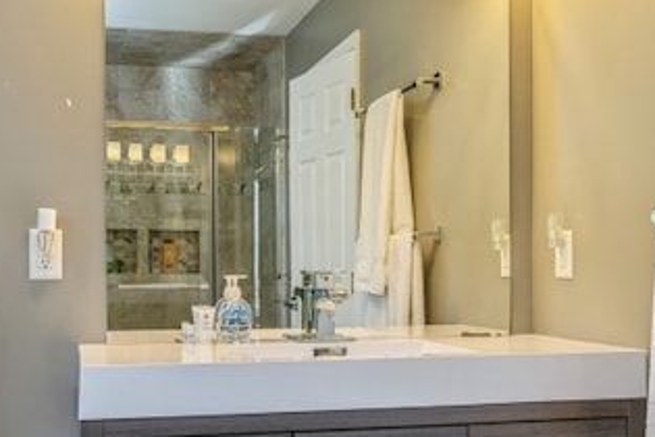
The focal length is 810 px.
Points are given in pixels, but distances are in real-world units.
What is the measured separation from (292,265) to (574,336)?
73 cm

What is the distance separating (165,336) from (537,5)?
1.34m

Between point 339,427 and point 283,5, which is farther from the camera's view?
point 283,5

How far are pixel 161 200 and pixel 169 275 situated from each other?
189 millimetres

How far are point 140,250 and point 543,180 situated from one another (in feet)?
3.55

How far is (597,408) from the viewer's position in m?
1.74

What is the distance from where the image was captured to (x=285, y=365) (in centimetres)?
155

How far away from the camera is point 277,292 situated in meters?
2.09

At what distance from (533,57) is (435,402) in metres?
1.10

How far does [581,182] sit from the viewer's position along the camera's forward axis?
2048 millimetres

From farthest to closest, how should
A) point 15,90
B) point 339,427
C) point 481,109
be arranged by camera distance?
1. point 481,109
2. point 15,90
3. point 339,427

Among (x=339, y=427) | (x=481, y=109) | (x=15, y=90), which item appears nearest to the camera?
(x=339, y=427)

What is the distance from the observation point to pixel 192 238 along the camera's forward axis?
2.03 meters

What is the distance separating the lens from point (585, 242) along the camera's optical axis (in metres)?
2.02

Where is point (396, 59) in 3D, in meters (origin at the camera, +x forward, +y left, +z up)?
(2.22, -0.18, 0.42)

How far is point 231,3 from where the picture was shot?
82.6 inches

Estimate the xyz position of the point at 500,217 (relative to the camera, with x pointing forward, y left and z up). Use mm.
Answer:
(2241, -466, 0)

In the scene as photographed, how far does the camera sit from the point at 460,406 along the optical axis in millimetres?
1647

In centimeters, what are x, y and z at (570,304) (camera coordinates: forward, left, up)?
(208, -61, -22)

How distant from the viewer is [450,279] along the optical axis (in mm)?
2210

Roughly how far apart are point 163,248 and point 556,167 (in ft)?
3.40

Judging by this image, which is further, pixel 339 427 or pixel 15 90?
pixel 15 90
